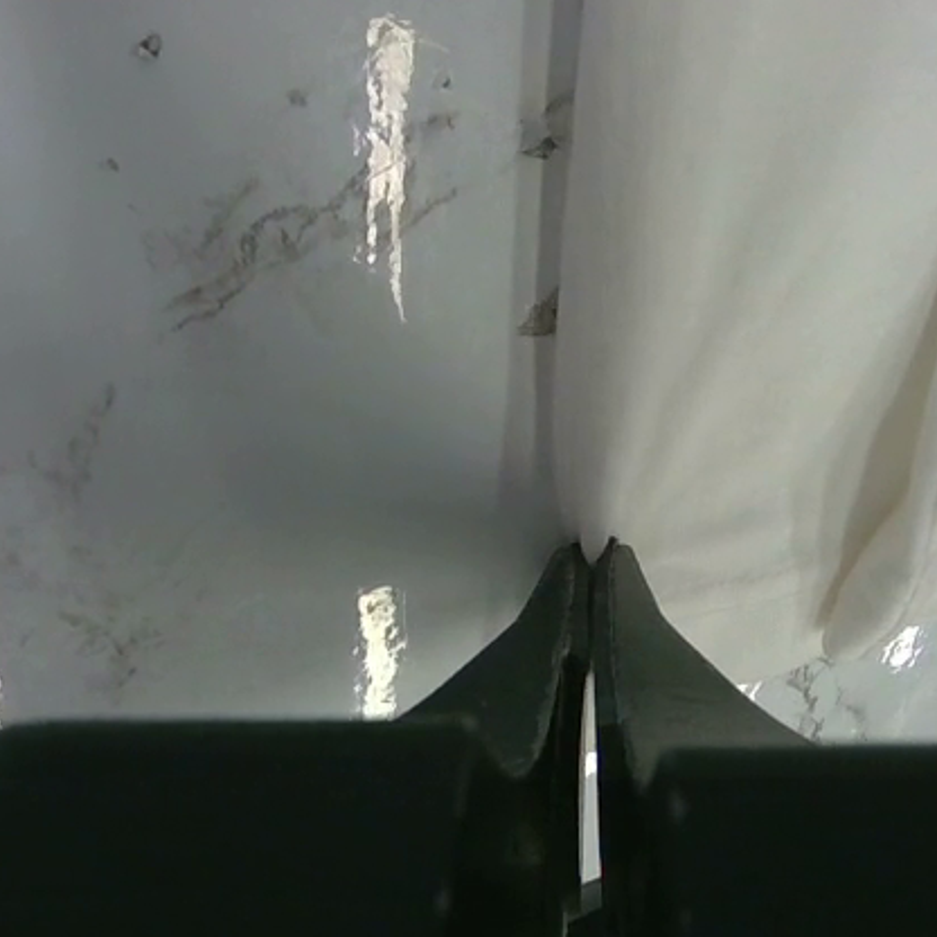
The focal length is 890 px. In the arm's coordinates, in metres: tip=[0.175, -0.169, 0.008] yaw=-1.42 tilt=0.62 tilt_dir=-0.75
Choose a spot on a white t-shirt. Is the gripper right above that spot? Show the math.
White t-shirt: pixel (920, 350)
Spot straight below the gripper: (580, 556)
Error right in the picture: about 0.074 m
Error up in the picture: about 0.023 m
Picture right, in the arm's axes = (cos(yaw), sin(yaw)) = (cos(-1.42), sin(-1.42)) = (0.150, -0.989)
Picture up, in the arm's axes = (-sin(yaw), cos(yaw)) = (0.989, 0.150)
Move = error right * picture right + error up * picture up = 0.074 * (0.150, -0.989) + 0.023 * (0.989, 0.150) = (0.034, -0.070) m
New position = tip + move = (0.175, -0.169) + (0.034, -0.070) = (0.209, -0.239) m
Length of the move = sqrt(0.034^2 + (-0.070)^2) = 0.078 m
Lined up (within 0.02 m)? 0.078 >= 0.02, so no
